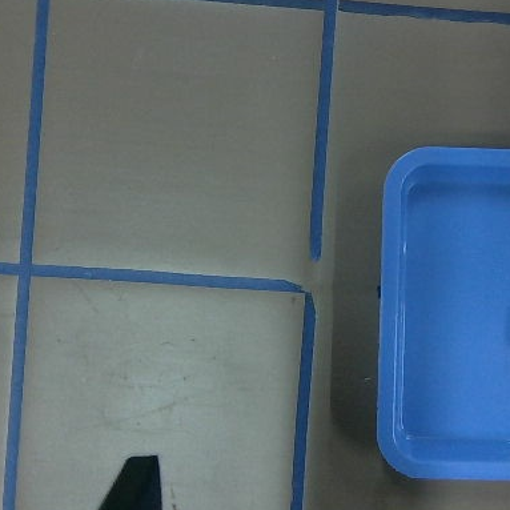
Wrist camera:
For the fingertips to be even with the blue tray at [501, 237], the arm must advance 37.4 centimetres.
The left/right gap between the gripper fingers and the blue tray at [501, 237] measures 15.3 centimetres right.
